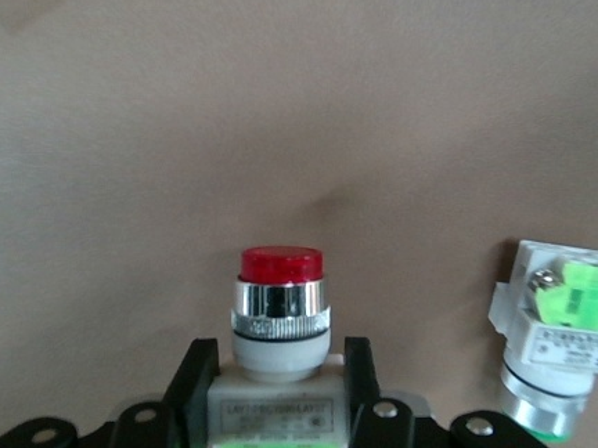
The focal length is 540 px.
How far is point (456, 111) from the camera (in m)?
0.175
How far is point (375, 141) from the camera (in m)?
0.176
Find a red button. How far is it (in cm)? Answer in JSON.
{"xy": [272, 264], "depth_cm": 14.9}
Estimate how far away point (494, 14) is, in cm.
16.9
